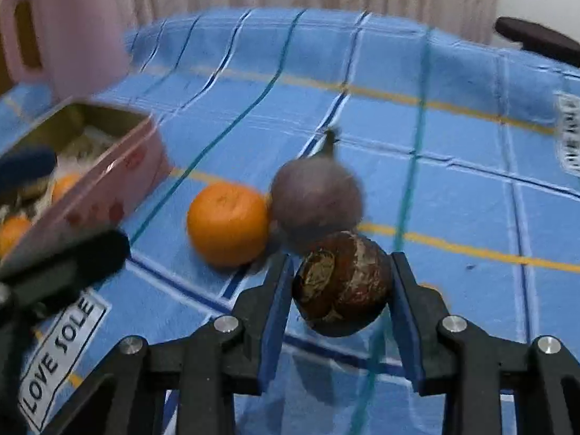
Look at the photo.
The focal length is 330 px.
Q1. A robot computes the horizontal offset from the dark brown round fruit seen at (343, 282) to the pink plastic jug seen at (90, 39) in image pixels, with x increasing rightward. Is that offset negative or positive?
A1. negative

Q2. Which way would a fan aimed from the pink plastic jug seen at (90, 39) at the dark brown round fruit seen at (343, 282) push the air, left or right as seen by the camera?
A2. right

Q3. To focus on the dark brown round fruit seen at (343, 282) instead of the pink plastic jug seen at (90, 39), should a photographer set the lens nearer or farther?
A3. nearer

